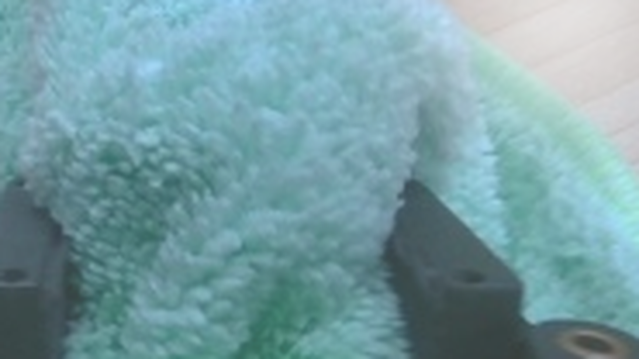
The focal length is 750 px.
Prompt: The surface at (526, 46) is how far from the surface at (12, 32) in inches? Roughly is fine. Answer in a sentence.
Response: The distance from the surface at (12, 32) to the surface at (526, 46) is 4 inches.

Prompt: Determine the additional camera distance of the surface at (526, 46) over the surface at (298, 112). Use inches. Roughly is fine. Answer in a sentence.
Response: Seen from the camera, the surface at (526, 46) lies further off than the surface at (298, 112) by about 3 inches.

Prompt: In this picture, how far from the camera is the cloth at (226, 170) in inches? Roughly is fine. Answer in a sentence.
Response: In this image, the depth of the cloth at (226, 170) is roughly 3 inches.

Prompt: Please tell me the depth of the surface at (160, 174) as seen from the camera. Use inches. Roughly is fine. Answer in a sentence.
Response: From where the picture was taken, the surface at (160, 174) is about 3 inches away.

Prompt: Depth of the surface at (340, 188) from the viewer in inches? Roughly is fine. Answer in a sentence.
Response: In camera coordinates, the surface at (340, 188) has a depth of 3 inches.

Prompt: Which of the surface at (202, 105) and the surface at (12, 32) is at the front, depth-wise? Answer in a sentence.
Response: Looking at the surface at (202, 105) and the surface at (12, 32), the camera sits closer to the surface at (202, 105).

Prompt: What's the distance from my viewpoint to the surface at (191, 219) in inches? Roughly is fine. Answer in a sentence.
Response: The surface at (191, 219) lies at roughly 3 inches from the camera.

